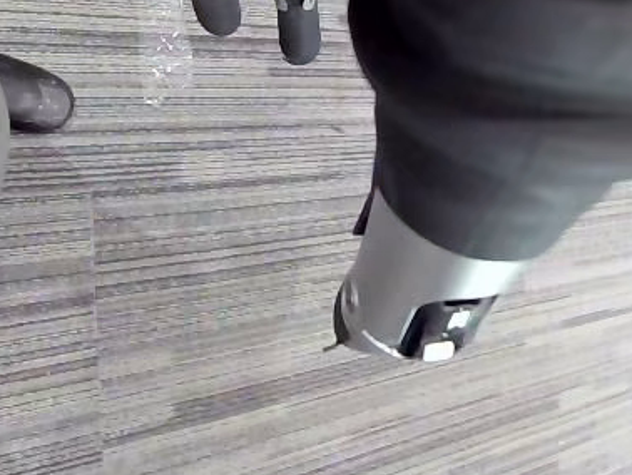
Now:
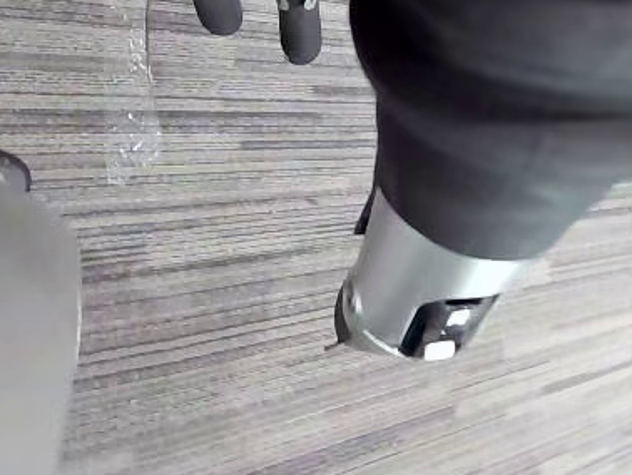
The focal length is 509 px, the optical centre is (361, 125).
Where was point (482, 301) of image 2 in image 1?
on the gripper
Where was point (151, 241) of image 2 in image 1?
[185, 159]
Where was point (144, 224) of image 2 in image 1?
[179, 143]
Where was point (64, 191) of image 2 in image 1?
[104, 108]
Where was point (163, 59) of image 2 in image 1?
out of view
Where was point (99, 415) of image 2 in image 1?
[141, 316]
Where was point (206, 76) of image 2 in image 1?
hidden
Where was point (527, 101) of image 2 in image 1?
on the gripper
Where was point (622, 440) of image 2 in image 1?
out of view
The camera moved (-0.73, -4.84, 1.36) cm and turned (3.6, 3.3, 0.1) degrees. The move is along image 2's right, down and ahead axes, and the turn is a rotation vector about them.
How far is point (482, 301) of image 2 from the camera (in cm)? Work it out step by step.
In image 1: it moves with the camera, so can't triangulate
Estimated depth ~ 11.0 cm
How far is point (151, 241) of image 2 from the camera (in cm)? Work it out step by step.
In image 1: (185, 159)
Lens distortion: small
With the camera's turn undone = (185, 159) rotated by (-3.6, -3.3, -0.1) degrees = (150, 193)
Disparity in y = 193 - 241 = -48 px
Pixels from centre = 193 - 125 = 68 px
Depth = (focal length * move down - pixels from centre * move ahead) / disparity = (509 * (-4.84) - 68 * 1.36) / (-48) = (-2463.56 - 92.48) / (-48) = -2556.04 / (-48) = 53.3 cm
